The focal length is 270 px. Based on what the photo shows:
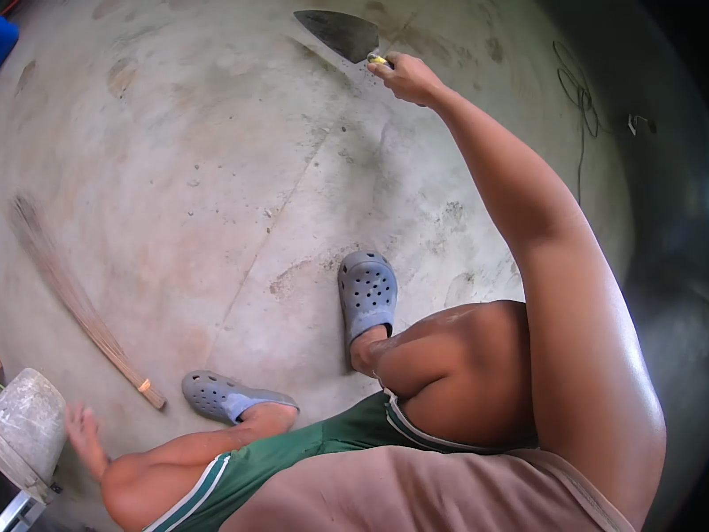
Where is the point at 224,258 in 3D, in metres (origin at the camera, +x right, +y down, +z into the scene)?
(-0.252, -0.016, 0.490)

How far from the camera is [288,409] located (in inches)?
22.85

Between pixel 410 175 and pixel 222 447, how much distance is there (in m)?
0.629

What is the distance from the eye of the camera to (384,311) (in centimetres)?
56.2

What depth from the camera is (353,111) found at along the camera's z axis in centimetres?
48.9

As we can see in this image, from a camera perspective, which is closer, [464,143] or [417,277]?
[464,143]

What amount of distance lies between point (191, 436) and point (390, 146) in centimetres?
65.6

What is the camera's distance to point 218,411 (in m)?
0.523

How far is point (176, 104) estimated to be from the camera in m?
0.370

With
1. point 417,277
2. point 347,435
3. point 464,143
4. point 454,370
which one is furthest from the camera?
point 417,277

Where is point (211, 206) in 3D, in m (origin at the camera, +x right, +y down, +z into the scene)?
(-0.267, -0.115, 0.457)

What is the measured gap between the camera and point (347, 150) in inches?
20.00

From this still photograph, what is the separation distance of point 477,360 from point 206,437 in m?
0.405

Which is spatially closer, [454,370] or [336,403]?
[454,370]

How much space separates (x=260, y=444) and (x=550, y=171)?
0.543m

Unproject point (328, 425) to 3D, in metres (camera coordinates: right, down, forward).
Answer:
(-0.040, 0.277, 0.415)

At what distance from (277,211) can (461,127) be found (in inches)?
14.15

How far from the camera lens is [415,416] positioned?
0.811 ft

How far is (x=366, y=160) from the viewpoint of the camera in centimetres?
52.7

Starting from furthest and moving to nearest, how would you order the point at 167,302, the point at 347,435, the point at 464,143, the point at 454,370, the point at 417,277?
the point at 417,277
the point at 167,302
the point at 347,435
the point at 464,143
the point at 454,370

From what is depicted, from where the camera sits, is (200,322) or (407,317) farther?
(407,317)

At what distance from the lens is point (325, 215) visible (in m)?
0.534

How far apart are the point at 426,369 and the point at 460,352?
1.67 inches
